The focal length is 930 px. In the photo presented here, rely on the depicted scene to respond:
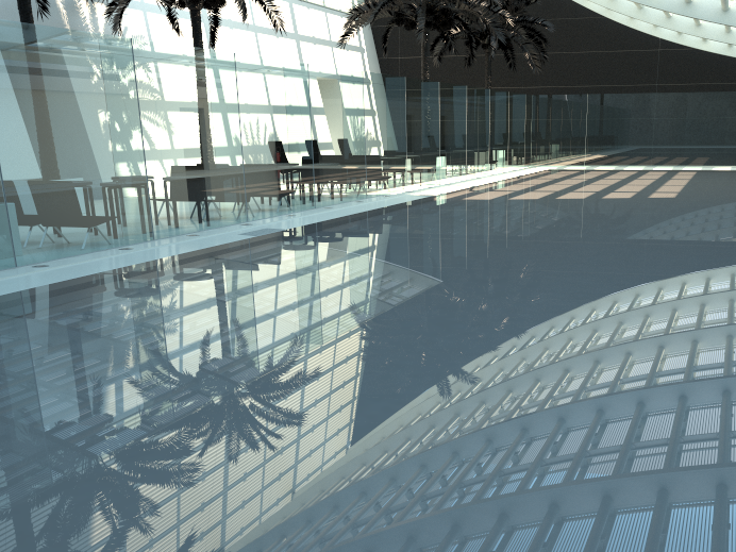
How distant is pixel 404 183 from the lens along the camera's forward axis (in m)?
24.3

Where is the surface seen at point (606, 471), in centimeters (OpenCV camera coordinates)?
(113, 90, 424)

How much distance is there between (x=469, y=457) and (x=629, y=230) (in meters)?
11.1

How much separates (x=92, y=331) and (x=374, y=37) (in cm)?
3543

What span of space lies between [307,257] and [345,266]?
977mm

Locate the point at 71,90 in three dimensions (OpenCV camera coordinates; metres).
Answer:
(-3.62, -2.19, 12.48)

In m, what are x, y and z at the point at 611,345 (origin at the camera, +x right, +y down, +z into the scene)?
(1.82, 0.50, 6.90)

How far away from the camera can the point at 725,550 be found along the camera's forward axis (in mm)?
3349

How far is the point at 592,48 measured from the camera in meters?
38.5

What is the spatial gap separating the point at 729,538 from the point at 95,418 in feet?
11.6

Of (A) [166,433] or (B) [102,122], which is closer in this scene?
(A) [166,433]

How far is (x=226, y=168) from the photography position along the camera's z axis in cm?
1599

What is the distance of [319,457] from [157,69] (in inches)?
421

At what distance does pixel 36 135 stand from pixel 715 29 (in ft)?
81.2

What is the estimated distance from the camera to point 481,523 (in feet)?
12.1

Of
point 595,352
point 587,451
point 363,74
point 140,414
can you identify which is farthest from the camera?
point 363,74

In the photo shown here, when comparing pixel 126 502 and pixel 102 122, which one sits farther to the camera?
pixel 102 122

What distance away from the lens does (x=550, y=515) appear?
3.75 meters

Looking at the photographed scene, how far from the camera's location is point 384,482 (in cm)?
420

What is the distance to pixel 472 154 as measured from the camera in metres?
30.3

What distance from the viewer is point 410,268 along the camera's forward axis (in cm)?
1109

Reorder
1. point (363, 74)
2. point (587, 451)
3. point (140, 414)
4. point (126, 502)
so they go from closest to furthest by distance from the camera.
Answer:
1. point (126, 502)
2. point (587, 451)
3. point (140, 414)
4. point (363, 74)

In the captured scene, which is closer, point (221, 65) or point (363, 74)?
point (221, 65)
